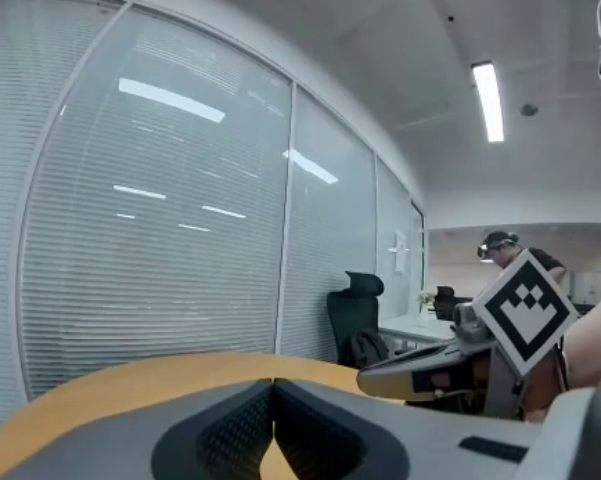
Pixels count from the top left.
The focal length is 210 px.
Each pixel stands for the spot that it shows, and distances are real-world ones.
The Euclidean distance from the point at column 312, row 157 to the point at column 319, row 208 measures 33.5 centimetres.
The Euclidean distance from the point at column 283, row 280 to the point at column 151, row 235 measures 64.7 centimetres.
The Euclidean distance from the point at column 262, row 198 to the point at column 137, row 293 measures 69.6 centimetres.
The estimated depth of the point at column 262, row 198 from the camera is 102.4 centimetres.
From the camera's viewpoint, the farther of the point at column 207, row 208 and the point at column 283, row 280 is the point at column 283, row 280.
